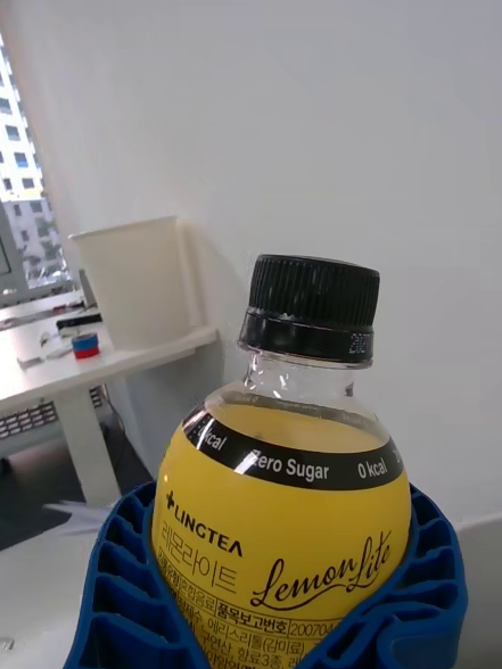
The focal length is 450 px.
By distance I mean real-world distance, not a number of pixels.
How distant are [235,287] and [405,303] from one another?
0.37m

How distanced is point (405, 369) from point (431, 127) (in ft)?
0.73

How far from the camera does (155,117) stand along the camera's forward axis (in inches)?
32.93

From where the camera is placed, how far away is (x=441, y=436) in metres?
0.44

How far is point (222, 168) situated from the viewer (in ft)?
2.22

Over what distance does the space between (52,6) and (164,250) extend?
0.89 metres

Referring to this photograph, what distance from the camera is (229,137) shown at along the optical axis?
63.7cm

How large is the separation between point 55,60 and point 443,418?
149.6 centimetres

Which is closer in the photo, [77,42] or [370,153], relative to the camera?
[370,153]

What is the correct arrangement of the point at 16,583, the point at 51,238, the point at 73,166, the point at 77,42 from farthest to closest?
the point at 51,238
the point at 73,166
the point at 77,42
the point at 16,583

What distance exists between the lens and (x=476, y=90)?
32.8 centimetres

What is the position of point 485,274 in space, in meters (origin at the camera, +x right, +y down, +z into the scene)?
(0.186, -0.047, 0.356)

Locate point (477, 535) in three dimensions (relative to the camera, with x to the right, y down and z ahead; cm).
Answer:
(18.3, 16.3, 36.0)

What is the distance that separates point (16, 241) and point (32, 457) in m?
1.38

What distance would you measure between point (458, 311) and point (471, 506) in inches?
7.77

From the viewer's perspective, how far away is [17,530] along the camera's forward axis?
79.24 inches

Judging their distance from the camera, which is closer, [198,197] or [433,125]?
[433,125]

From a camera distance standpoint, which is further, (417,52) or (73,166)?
(73,166)

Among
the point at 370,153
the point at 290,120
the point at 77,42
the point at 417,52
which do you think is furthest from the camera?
the point at 77,42

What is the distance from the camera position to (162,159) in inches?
33.79

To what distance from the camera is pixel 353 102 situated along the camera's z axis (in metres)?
0.43

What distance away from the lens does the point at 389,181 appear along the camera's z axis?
1.373 feet

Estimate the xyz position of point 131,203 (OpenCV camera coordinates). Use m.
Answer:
(-0.295, -0.324, 1.096)
